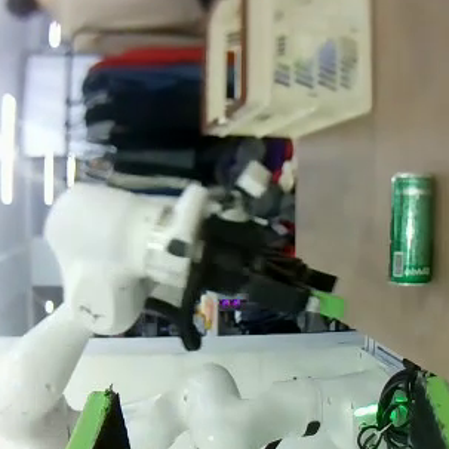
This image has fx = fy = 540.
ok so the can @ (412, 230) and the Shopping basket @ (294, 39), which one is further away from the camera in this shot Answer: The Shopping basket.
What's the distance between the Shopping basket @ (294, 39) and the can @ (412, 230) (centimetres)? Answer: 32.3 centimeters.
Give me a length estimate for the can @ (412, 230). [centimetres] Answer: 12.7 centimeters.
